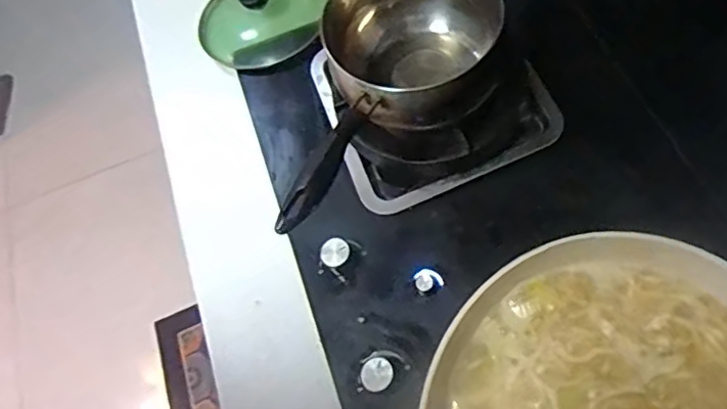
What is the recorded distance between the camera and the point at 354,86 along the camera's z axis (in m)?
0.546

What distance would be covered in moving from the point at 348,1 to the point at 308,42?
16.5 centimetres

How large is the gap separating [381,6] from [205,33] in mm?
300

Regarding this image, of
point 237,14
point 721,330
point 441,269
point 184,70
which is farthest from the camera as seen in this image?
point 184,70

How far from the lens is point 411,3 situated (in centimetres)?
61.9

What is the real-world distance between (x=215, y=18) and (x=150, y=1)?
274mm

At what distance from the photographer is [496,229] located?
2.065ft

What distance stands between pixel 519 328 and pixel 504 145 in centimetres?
23.5

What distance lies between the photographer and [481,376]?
468 mm

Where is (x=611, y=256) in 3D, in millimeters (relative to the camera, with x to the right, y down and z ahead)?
(214, 45, 477)

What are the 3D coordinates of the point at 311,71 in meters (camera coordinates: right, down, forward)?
(-0.064, -0.175, 0.770)

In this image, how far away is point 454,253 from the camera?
2.053 feet

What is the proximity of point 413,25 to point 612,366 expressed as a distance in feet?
1.332

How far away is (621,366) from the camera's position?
0.446 metres

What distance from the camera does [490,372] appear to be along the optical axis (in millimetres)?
468

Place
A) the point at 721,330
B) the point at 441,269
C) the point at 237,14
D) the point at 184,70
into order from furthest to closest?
1. the point at 184,70
2. the point at 237,14
3. the point at 441,269
4. the point at 721,330

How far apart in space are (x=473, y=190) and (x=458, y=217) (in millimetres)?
35

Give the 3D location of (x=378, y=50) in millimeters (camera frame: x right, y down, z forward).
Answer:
(19, -173, 648)

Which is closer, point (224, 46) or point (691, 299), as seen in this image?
point (691, 299)

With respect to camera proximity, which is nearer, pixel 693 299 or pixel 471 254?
pixel 693 299

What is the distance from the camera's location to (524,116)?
64.3cm

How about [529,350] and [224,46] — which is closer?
[529,350]

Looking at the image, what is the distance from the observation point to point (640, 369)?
442 mm
